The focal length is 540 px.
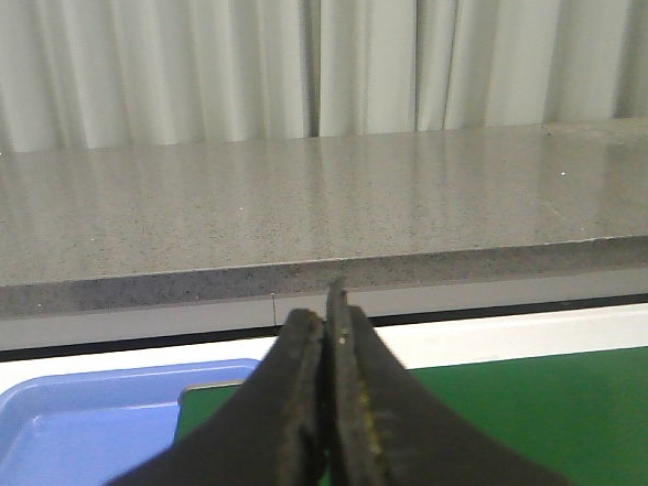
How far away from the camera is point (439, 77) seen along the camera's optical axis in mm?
1087

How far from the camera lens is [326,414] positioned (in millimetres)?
98

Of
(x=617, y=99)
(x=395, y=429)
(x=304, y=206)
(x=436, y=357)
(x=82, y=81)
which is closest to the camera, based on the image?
(x=395, y=429)

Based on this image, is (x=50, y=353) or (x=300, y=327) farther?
(x=50, y=353)

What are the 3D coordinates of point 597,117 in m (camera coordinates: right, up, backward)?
(0.591, 0.271, -1.162)

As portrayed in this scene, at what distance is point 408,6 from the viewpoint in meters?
1.013

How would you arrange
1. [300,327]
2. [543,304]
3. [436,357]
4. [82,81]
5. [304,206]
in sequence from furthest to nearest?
[82,81], [304,206], [543,304], [436,357], [300,327]

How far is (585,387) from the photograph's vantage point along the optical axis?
0.437m

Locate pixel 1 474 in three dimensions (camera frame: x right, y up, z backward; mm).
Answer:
(-272, -195, -469)

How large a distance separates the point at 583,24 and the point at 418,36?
34.6cm

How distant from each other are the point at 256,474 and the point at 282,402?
0.017 m

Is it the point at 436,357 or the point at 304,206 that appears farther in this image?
the point at 304,206

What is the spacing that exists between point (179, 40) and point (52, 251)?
1.820 feet

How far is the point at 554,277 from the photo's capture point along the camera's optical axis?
65.3 cm

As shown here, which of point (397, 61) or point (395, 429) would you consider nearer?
point (395, 429)

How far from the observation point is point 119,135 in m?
1.112

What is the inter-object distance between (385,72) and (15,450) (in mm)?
872

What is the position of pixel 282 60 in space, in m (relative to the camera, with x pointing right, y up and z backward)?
(-0.082, 0.362, -1.057)

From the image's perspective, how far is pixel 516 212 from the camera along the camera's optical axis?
2.321ft

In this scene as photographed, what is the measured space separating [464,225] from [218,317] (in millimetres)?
321

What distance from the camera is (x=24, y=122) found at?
1073mm

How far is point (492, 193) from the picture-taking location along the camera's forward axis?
776 mm

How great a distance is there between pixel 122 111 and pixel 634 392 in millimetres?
1010
